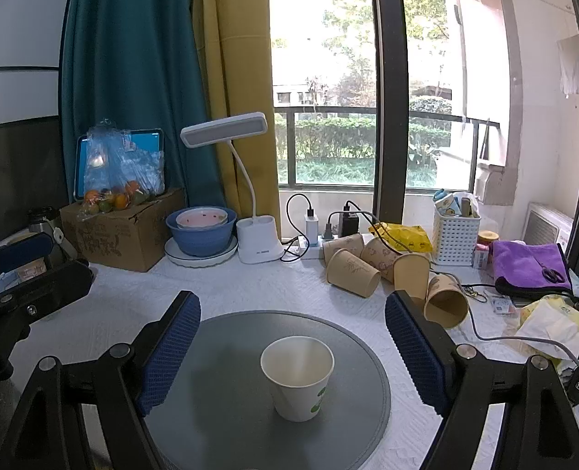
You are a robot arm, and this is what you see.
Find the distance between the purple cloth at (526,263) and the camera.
0.441 m.
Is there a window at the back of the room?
Yes, there is.
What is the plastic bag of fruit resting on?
A brown cardboard box
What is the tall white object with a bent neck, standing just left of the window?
A desk lamp
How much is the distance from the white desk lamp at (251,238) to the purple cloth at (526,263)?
0.628 m.
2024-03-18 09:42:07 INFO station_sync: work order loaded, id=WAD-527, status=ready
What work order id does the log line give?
WAD-527
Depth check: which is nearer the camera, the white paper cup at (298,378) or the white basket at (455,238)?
The white paper cup.
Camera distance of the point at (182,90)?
0.539 m.
